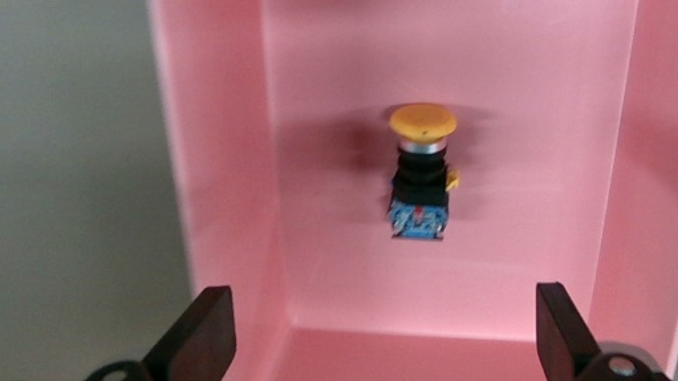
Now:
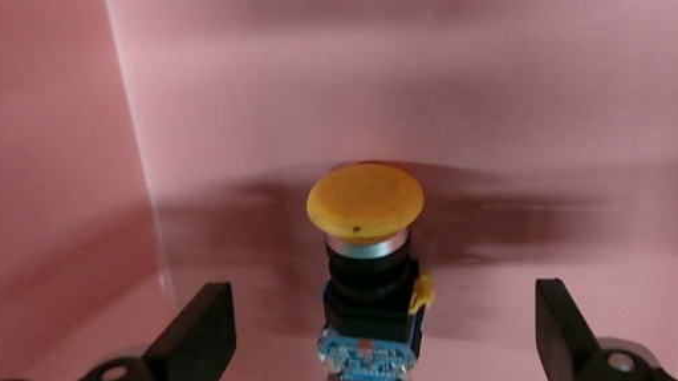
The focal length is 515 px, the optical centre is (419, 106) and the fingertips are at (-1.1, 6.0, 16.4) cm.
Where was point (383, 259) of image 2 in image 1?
[433, 154]
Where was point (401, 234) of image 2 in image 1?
[444, 139]
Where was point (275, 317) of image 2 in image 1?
[352, 206]
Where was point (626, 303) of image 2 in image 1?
[569, 192]
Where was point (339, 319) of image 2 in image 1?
[403, 194]
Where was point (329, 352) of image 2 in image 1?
[395, 217]
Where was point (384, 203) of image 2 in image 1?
[438, 120]
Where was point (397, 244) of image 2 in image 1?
[441, 146]
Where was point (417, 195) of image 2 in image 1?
[453, 118]
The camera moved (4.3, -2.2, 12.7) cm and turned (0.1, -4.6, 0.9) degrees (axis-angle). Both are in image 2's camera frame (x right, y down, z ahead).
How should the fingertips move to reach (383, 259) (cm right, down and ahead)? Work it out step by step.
Same point in image 1: (433, 154)
Lens distortion: small
Corrected for the turn = (433, 154) rotated by (-0.1, 4.6, -0.9) degrees = (475, 155)
Shift in y = 155 - 259 = -104 px
Pixels from centre = 155 - 106 = 49 px
Depth = (focal length * move down - pixels from centre * move ahead) / shift = (515 * (-2.2) - 49 * 12.7) / (-104) = (-1133 - 622.3) / (-104) = -1755.3 / (-104) = 16.9 cm
Right of the camera = (x - centre x) * depth / focal length = (383 - 419) * 16.9 / 515 = -1.2 cm
Down from the camera = (y - centre y) * depth / focal length = (259 - 106) * 16.9 / 515 = 5.0 cm
Offset = (right, down, depth) - fingertips = (-1.2, 5.0, 16.9) - (-1.1, 6.0, 16.4) = (-0.1, -1.0, 0.5) cm
Between the fingers? maybe
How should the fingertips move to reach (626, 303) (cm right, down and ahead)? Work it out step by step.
Same point in image 1: (569, 192)
Lens distortion: small
Corrected for the turn = (569, 192) rotated by (-0.1, 4.6, -0.9) degrees = (616, 193)
Shift in y = 193 - 303 = -110 px
Pixels from centre = 193 - 106 = 87 px
Depth = (focal length * move down - pixels from centre * move ahead) / shift = (515 * (-2.2) - 87 * 12.7) / (-110) = (-1133 - 1104.9) / (-110) = -2237.9 / (-110) = 20.3 cm
Right of the camera = (x - centre x) * depth / focal length = (626 - 419) * 20.3 / 515 = 8.2 cm
Down from the camera = (y - centre y) * depth / focal length = (303 - 106) * 20.3 / 515 = 7.8 cm
Offset = (right, down, depth) - fingertips = (8.2, 7.8, 20.3) - (-1.1, 6.0, 16.4) = (9.3, 1.8, 3.9) cm
Between the fingers? no
